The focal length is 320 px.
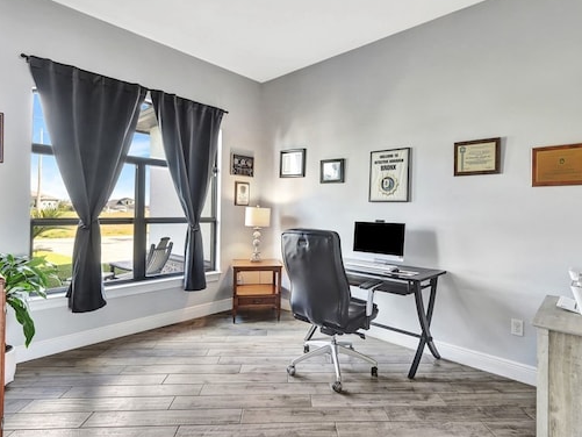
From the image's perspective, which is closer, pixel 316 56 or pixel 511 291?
pixel 511 291

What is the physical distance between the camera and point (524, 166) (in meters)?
2.24

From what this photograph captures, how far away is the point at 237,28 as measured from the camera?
9.45ft

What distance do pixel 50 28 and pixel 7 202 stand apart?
4.67ft

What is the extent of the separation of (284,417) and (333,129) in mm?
2676

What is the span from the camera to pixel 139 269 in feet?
10.7

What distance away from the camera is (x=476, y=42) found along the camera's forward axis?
2.45 m

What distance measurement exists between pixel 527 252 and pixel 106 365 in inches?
128

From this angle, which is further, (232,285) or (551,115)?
(232,285)

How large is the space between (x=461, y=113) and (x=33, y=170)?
11.5 ft

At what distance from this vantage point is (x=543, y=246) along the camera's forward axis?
7.11 feet

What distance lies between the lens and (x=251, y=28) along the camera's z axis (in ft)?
9.43

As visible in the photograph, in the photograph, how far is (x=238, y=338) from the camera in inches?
121

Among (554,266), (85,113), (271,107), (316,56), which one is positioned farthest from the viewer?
(271,107)

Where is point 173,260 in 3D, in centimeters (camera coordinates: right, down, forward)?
(-128, 46, 356)

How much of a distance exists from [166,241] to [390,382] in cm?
255

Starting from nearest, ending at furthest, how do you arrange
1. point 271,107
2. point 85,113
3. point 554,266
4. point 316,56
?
point 554,266, point 85,113, point 316,56, point 271,107

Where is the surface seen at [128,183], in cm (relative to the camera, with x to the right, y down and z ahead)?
(-158, -35, 317)

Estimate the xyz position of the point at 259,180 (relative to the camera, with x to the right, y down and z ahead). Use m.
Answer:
(-0.40, -0.50, 4.17)

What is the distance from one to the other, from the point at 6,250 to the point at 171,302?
4.75 ft

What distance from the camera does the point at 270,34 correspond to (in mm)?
2965

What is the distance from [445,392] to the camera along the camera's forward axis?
2176mm

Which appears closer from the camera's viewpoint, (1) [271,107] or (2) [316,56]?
(2) [316,56]
